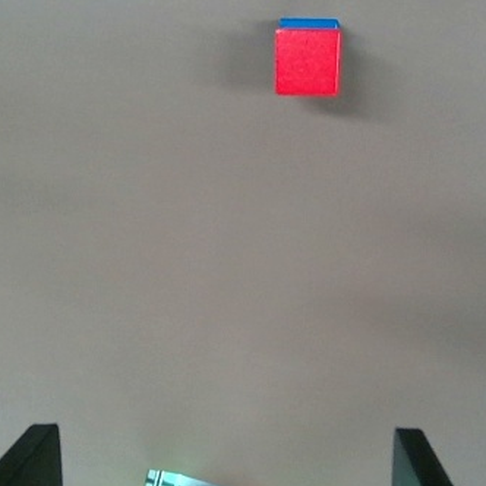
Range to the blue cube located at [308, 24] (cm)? Its depth is about 47.3 centimetres.
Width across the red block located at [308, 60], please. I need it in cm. Around 4.9 centimetres across.
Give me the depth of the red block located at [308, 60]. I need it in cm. Estimated at 44.4 centimetres.
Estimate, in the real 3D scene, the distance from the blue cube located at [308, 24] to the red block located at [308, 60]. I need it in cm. Estimated: 4.9 centimetres.
